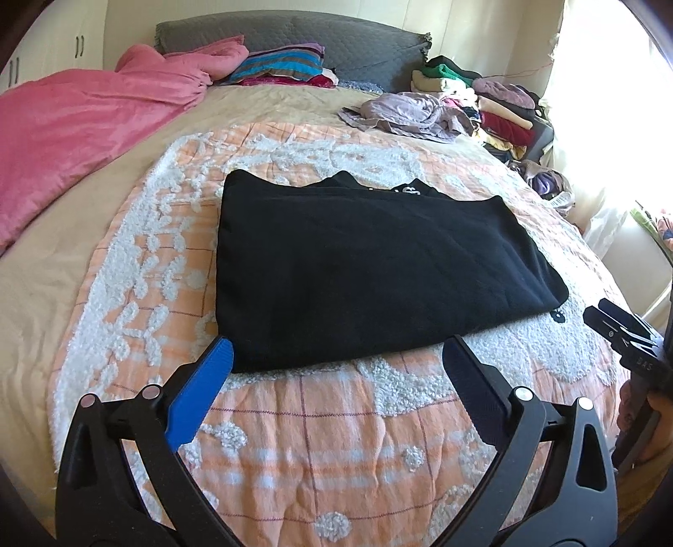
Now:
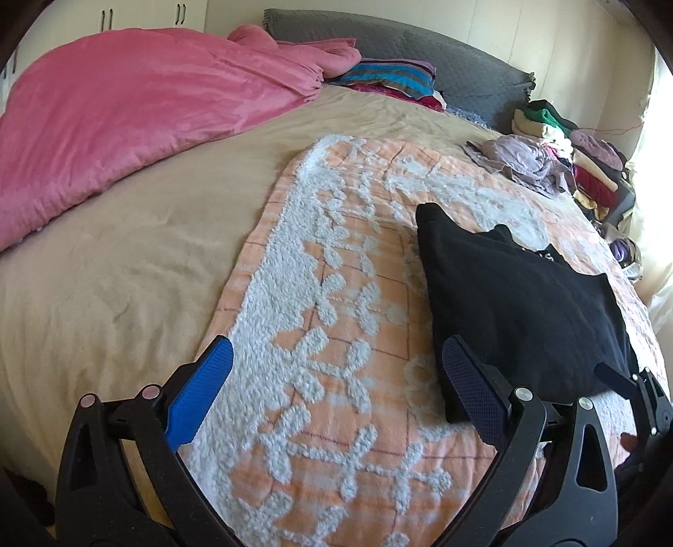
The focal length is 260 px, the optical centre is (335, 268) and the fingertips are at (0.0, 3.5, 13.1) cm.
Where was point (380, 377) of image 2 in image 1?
[173, 334]
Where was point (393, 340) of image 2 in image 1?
[189, 301]
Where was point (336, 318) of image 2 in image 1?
[146, 292]
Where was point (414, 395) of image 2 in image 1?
[200, 349]
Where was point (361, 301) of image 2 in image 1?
[167, 274]
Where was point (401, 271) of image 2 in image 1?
[209, 240]
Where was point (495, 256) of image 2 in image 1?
[319, 202]
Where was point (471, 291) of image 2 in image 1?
[262, 241]
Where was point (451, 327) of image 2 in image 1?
[230, 281]
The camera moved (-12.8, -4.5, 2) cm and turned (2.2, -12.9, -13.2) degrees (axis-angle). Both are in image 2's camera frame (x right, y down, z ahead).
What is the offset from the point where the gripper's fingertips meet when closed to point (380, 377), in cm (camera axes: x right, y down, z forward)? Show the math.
In image 1: (173, 334)
Lens distortion: too large to triangulate
Depth by eye ≈ 17.2 cm
Right of the camera ≈ 3.2 cm
Down from the camera ≈ 7.7 cm
From the fingertips = (right, down, depth) − fingertips = (3.2, 7.7, 17.2) − (0.0, 3.5, 13.1) = (3.2, 4.2, 4.1) cm
Would the fingertips close on that exact spot? no
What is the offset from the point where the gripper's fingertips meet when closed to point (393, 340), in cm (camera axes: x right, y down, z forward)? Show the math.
In image 1: (189, 301)
Lens distortion: too large to triangulate
Depth by eye ≈ 19.6 cm
Right of the camera ≈ 4.5 cm
Down from the camera ≈ 5.7 cm
From the fingertips = (right, down, depth) − fingertips = (4.5, 5.7, 19.6) − (0.0, 3.5, 13.1) = (4.5, 2.2, 6.5) cm
Would the fingertips close on that exact spot? no
